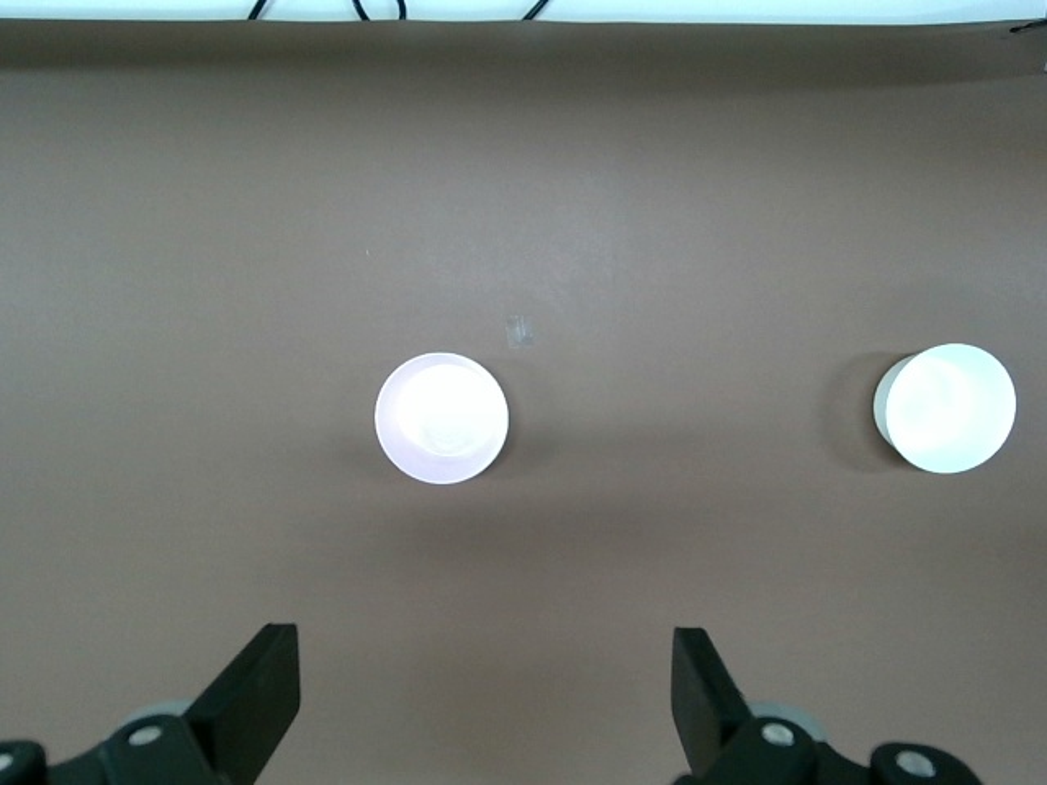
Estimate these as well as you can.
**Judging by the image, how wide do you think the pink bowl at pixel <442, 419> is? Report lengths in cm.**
About 12 centimeters across.

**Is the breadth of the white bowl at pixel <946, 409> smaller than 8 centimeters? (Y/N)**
N.

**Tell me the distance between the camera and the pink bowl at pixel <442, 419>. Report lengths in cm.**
61 centimeters from the camera.

